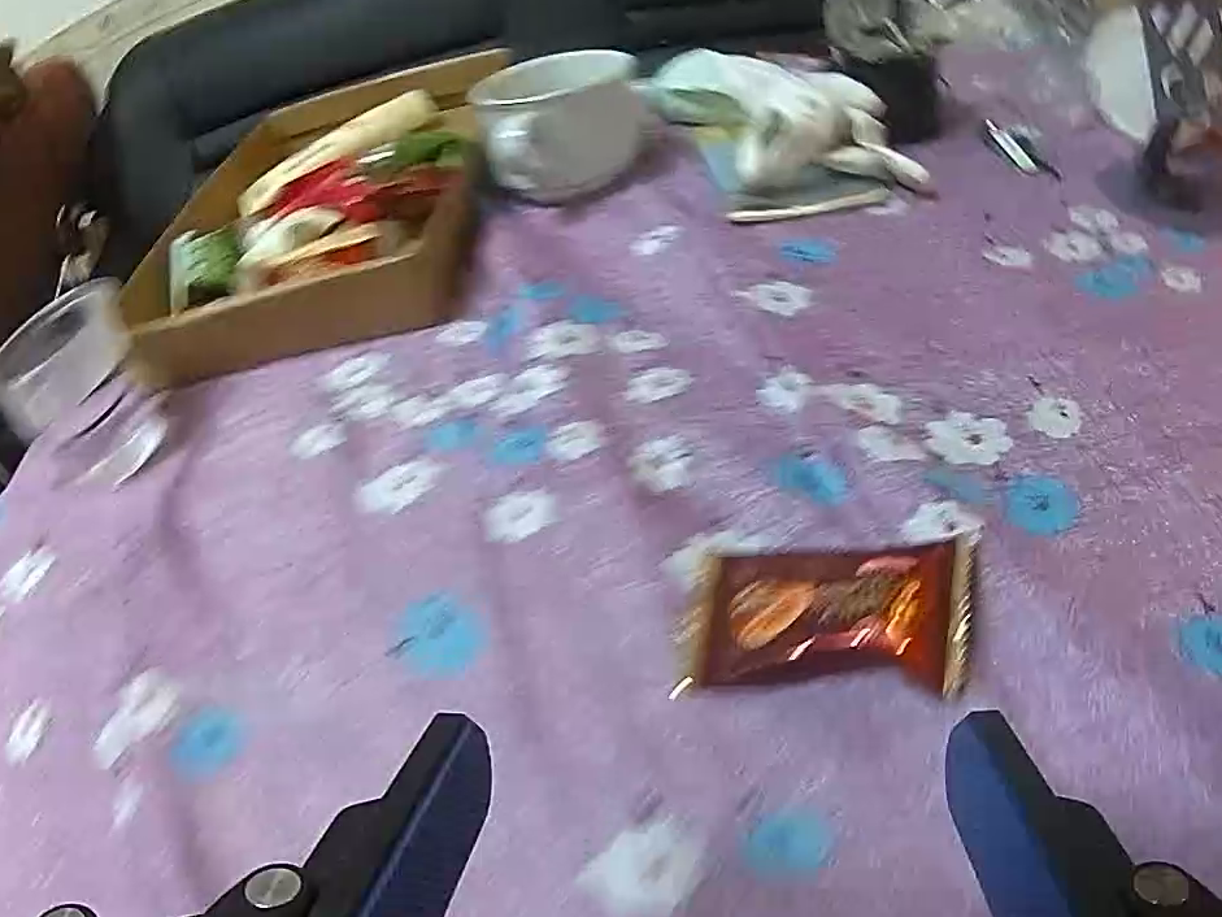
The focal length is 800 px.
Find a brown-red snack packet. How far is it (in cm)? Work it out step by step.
Location: (829, 618)
Edge pixels: (690, 611), (968, 613)
Span in the image = √((968 - 690)² + (613 - 611)²) = 278 px
Physical span ≈ 7.4 cm
Depth = focal length · physical span / span in the image = 800 · 7.4 / 278 = 21.3 cm
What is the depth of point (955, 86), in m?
0.448
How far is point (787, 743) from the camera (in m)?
0.190
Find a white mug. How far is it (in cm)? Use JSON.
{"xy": [562, 118], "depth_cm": 35.4}
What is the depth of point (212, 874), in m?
0.169
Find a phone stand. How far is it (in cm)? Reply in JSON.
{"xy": [1179, 92], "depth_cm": 31.0}
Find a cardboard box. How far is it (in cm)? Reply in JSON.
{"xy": [303, 313], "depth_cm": 31.4}
